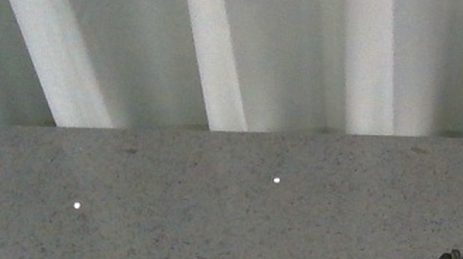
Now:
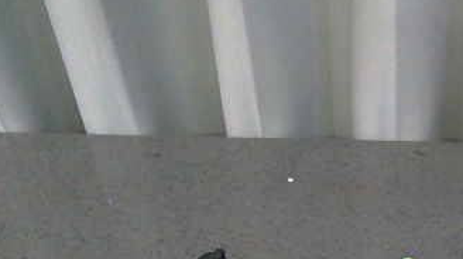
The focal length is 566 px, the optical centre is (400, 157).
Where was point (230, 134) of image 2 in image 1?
[213, 127]
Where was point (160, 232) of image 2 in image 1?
[130, 242]
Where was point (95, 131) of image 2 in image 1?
[64, 124]
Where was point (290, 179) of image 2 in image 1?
[276, 179]
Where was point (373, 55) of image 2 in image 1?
[368, 44]
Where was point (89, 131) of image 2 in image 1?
[58, 124]
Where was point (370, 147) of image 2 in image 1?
[365, 142]
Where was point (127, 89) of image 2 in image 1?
[98, 79]
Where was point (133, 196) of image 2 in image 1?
[103, 199]
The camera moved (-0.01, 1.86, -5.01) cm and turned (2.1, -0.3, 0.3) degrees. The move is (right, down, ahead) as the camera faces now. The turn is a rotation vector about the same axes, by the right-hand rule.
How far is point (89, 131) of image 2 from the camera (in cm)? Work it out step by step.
Same point in image 1: (58, 124)
Lens distortion: too large to triangulate
Depth by eye ≈ 63.9 cm
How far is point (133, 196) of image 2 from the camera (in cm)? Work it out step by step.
Same point in image 1: (103, 199)
Lens distortion: small
Without the rotation = (103, 199) rotated by (-2.1, 0.3, -0.3) degrees = (106, 221)
Shift in x = 106 - 133 = -27 px
Pixels from centre = 106 - 400 = -294 px
Depth = (focal length · move right - pixels from centre · move ahead) / shift = (566 · (-0.01) - (-294) · (-5.01)) / (-27) = (-5.66 - 1472.94) / (-27) = -1478.6 / (-27) = 54.8 cm
